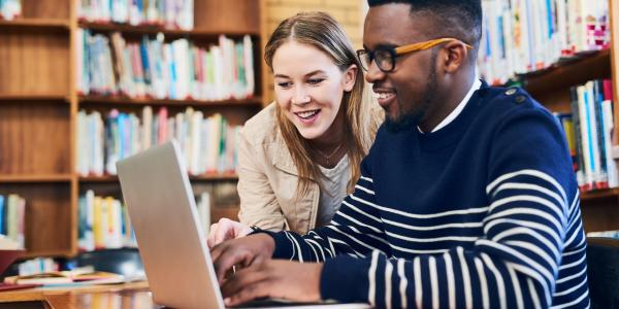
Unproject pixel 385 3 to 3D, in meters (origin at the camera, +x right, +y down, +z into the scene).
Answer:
(0.11, -0.23, 1.12)

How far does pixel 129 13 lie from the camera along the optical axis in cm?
368

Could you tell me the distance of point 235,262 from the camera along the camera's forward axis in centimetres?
105

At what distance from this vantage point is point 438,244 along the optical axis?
1128 millimetres

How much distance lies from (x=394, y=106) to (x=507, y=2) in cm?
200

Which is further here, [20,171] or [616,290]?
[20,171]

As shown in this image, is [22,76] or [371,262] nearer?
[371,262]

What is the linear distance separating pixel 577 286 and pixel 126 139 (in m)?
2.92

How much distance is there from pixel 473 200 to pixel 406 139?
236 millimetres

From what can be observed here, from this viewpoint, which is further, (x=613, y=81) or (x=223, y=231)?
(x=613, y=81)

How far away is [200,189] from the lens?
154 inches

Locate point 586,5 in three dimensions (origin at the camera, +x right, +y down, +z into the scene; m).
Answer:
(0.89, -0.48, 2.42)

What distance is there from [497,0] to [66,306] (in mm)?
2346

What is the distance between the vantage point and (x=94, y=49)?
3598mm

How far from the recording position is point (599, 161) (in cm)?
242

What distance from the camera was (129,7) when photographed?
367 cm

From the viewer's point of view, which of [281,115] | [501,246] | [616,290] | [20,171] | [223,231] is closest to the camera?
[501,246]

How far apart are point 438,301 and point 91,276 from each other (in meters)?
1.14

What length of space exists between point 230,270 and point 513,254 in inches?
18.6

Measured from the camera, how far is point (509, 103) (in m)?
1.04

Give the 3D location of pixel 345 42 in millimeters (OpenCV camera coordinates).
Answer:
(91, -285, 1906)

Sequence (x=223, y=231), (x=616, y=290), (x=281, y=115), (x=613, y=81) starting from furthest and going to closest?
(x=613, y=81), (x=281, y=115), (x=223, y=231), (x=616, y=290)

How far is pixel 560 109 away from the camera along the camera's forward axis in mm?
3109
